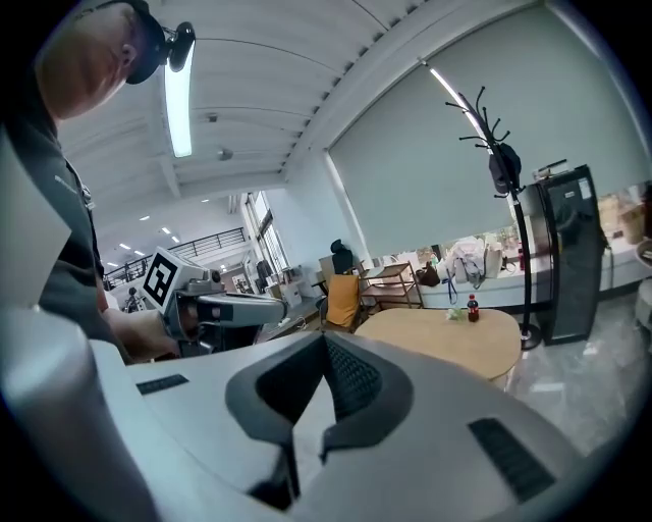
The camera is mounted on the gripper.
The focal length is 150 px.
Verify: the spot at pixel [269, 169] has smaller depth from the camera than the spot at pixel [370, 335]. True or false?
False
distance from camera to the spot at pixel [427, 140] (m)?
1.134 m
The spot at pixel [285, 232] is how far from the camera (m)?
3.593 m
What's the distance between the spot at pixel [401, 345] and the spot at pixel [370, 335] (m)?
0.245 m
